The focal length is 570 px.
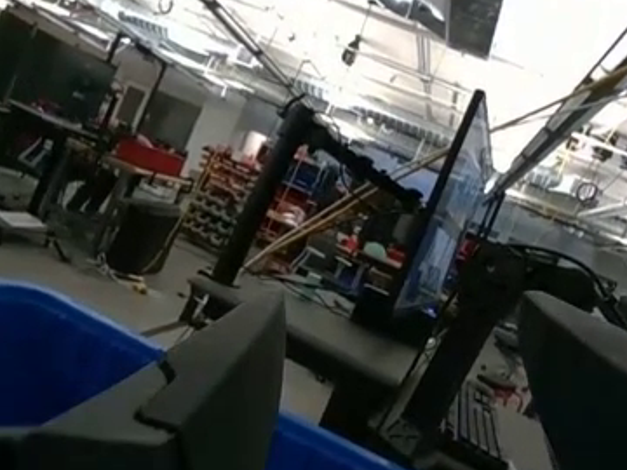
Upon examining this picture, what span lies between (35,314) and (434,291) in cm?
91.7

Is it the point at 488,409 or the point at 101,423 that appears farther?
the point at 488,409

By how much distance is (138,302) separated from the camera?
377.3 centimetres

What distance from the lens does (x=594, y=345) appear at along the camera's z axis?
78 millimetres

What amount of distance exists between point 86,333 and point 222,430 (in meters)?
0.479

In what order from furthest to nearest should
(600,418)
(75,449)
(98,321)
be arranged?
1. (98,321)
2. (600,418)
3. (75,449)

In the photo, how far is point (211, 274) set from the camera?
3.681 ft

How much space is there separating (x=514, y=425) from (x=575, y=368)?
4.094ft

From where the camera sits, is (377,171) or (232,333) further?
(377,171)

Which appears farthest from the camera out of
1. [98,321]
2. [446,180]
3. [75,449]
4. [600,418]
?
[446,180]

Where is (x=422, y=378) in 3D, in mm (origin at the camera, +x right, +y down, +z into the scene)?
(130, 170, 666)

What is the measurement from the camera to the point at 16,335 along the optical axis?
19.95 inches

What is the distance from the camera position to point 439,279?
1.251 meters

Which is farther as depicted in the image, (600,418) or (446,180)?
(446,180)

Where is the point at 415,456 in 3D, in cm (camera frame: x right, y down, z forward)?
(11.8, 25.4, 64.8)

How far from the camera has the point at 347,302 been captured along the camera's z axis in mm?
1354

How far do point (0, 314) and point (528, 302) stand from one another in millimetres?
496

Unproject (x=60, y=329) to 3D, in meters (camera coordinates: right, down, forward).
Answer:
(-0.221, 0.083, 0.512)

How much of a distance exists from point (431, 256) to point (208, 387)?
3.463ft

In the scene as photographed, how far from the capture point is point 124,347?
500mm

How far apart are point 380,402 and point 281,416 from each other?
1.810 feet

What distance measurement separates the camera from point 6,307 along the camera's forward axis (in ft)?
1.625

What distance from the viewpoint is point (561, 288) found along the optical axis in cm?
59.2
